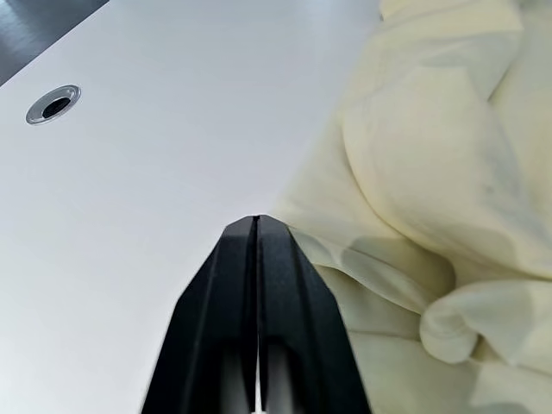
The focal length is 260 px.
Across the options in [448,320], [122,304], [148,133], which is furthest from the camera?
[148,133]

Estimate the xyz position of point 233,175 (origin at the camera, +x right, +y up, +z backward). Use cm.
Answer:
(-2.8, 3.0, -17.9)

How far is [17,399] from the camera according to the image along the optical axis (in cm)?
12.8

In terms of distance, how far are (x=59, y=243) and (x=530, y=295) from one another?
0.247 meters

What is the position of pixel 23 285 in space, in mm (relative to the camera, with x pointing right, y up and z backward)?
(-161, -43, -167)

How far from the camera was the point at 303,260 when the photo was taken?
7.0 centimetres

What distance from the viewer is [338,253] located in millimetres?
111

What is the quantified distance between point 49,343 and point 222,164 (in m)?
0.145

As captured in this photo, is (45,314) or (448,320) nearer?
(448,320)

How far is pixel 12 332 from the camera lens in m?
0.150

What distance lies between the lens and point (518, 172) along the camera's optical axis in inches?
3.90

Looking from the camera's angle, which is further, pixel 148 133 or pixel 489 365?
pixel 148 133

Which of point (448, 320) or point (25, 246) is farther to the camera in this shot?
point (25, 246)

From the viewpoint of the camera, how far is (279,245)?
7.3 centimetres

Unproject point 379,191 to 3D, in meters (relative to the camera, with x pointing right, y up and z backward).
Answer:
(0.047, 0.012, -0.118)

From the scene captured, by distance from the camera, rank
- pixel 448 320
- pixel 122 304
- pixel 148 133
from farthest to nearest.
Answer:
pixel 148 133 > pixel 122 304 > pixel 448 320

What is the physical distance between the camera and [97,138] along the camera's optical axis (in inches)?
9.36

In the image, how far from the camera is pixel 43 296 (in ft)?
0.520

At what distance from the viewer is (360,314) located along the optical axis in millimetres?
104

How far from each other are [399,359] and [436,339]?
1.5 centimetres

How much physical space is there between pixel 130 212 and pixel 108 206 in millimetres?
22

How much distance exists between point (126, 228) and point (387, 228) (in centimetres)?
16.0

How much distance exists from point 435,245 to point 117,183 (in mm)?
210
